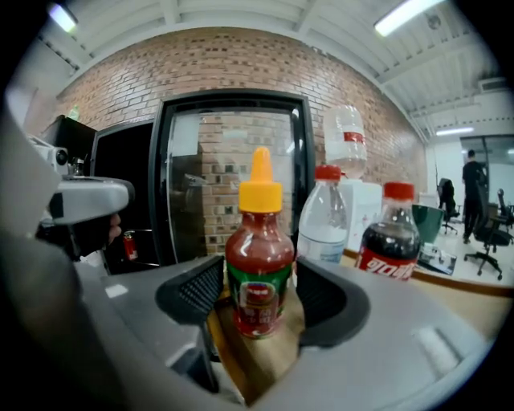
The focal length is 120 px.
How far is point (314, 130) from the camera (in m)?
0.754
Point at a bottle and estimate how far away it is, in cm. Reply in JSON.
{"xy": [259, 251], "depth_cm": 7.1}
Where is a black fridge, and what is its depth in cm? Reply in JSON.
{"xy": [186, 160], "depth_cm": 25.1}
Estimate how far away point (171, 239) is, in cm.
25.1
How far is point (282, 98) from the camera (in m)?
0.234
